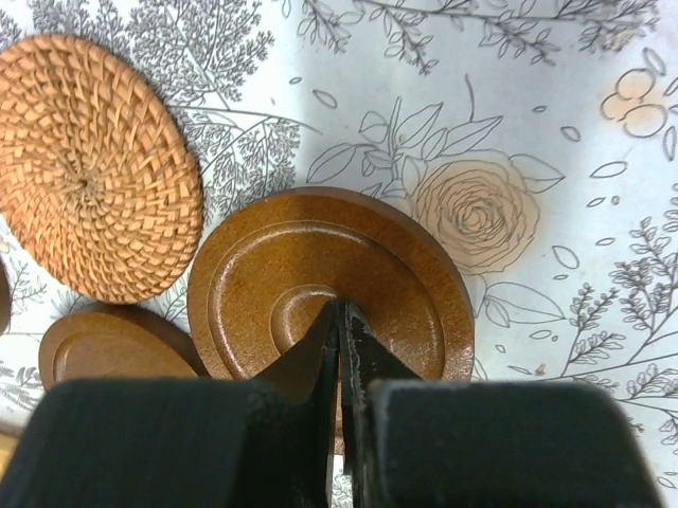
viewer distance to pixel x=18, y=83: 6.1 in
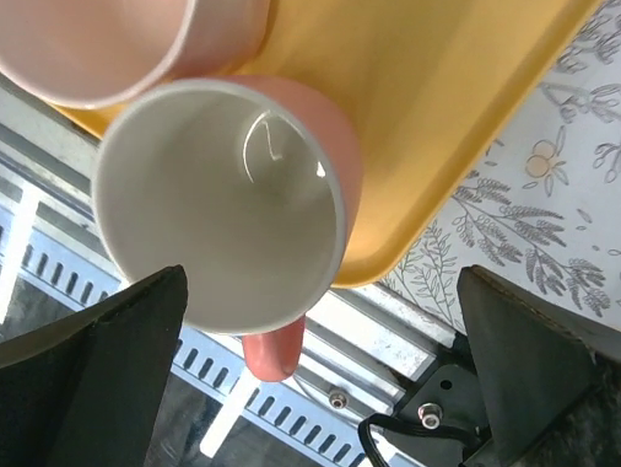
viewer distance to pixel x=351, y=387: 11.2 in
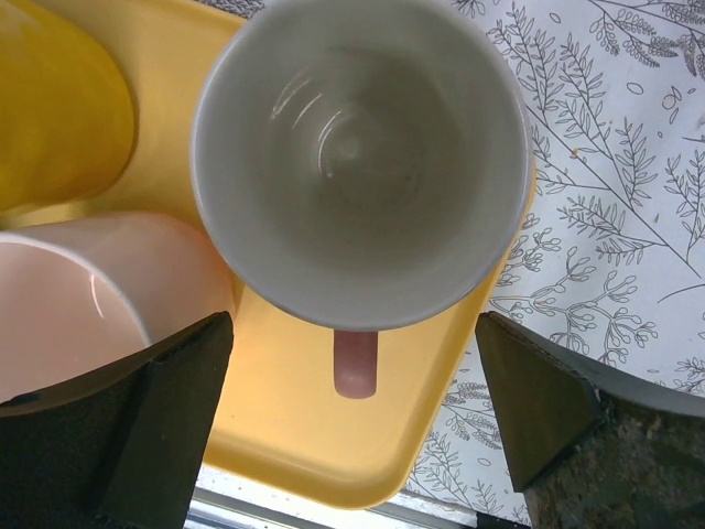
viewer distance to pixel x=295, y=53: 4.4 in
